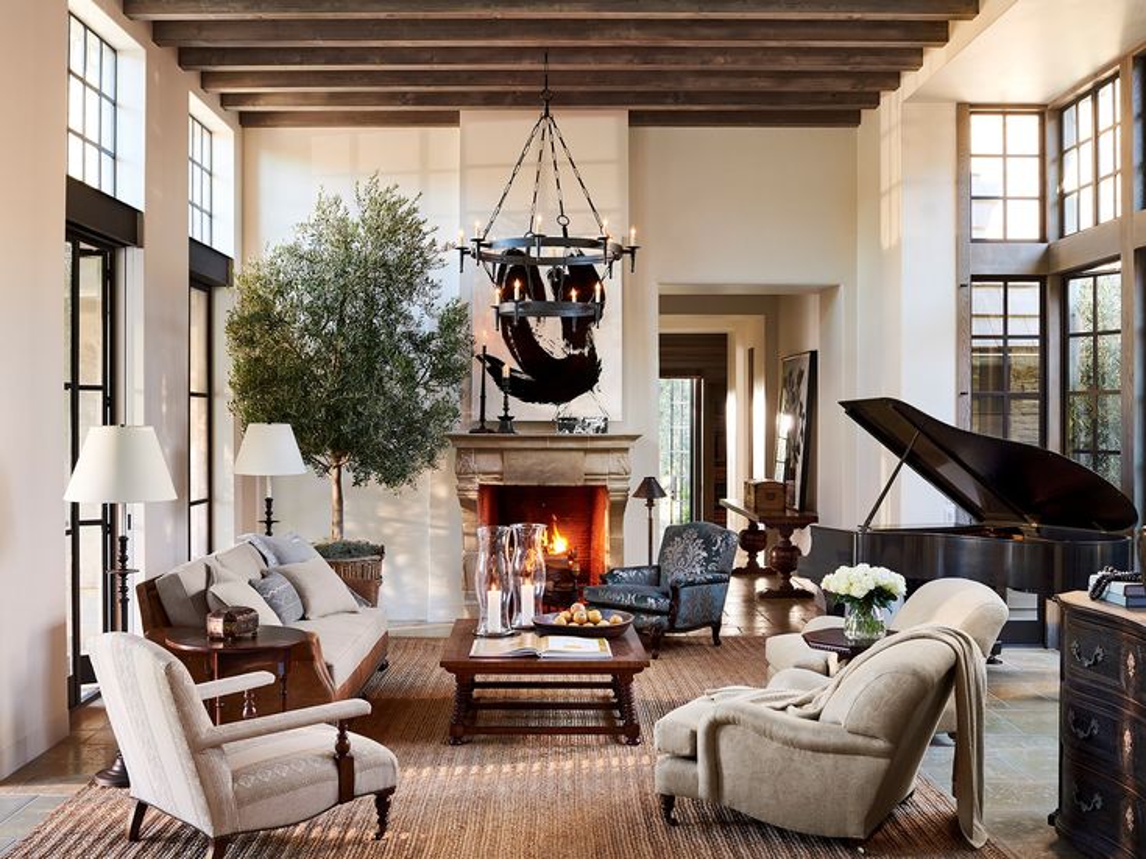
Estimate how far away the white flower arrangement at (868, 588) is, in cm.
504.7
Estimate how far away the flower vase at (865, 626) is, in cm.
514.5
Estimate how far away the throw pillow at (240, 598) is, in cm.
540.2
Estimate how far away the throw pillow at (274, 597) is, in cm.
605.1
